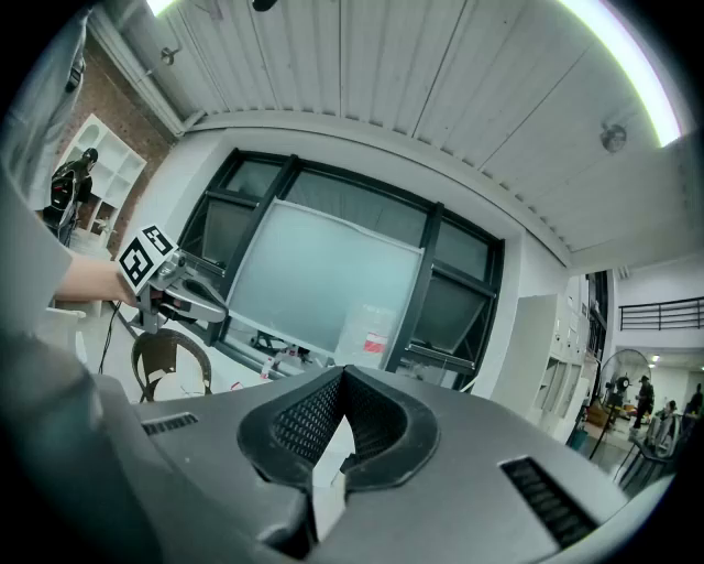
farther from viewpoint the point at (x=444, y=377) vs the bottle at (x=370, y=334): point at (x=444, y=377)
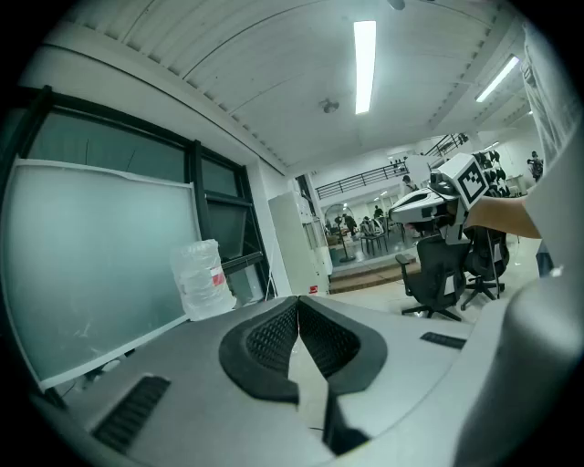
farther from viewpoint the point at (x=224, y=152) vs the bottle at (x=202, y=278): point at (x=224, y=152)
